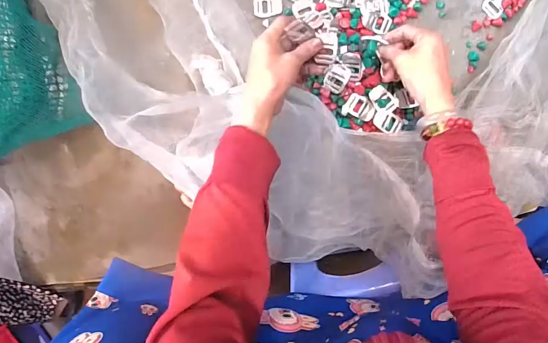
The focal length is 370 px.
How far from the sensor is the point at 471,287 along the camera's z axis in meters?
0.291

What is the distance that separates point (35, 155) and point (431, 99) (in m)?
0.701

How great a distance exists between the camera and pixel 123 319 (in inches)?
13.30

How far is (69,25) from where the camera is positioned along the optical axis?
1.499 ft

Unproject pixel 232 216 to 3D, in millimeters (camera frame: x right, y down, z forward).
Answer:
(-38, 41, 339)

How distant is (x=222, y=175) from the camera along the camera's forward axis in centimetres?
36.0

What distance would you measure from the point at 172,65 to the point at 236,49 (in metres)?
0.107

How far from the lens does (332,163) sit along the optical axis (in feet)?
1.643

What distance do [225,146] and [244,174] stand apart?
0.038m

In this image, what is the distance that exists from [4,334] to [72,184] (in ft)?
1.217

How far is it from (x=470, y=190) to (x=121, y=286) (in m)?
0.381

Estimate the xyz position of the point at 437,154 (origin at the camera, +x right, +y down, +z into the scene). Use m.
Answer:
(0.167, -0.022, 0.355)

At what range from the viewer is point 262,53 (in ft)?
1.313

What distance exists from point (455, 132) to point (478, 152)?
32 millimetres

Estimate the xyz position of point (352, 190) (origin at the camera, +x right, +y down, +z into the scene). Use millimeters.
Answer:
(103, 23, 476)

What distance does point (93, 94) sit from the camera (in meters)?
0.422

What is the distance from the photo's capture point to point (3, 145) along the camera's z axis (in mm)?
480

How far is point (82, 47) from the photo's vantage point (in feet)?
1.399
